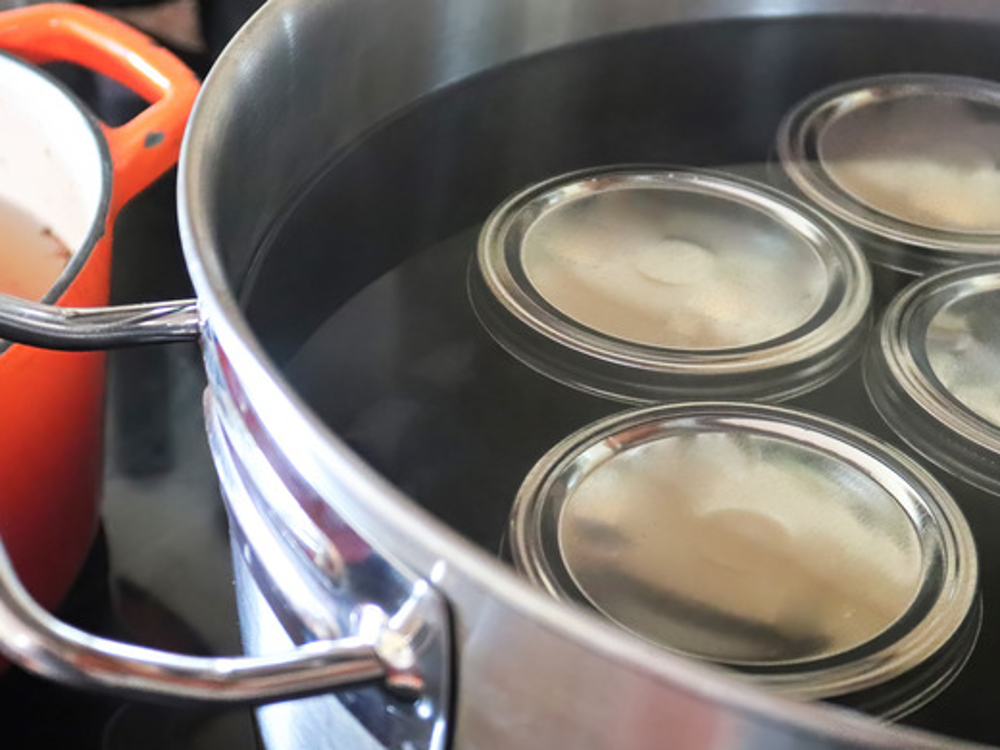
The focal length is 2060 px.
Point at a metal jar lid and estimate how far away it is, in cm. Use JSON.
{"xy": [758, 547], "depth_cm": 36.9}
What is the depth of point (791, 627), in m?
0.355
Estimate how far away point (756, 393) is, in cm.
39.6
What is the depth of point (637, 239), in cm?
42.8
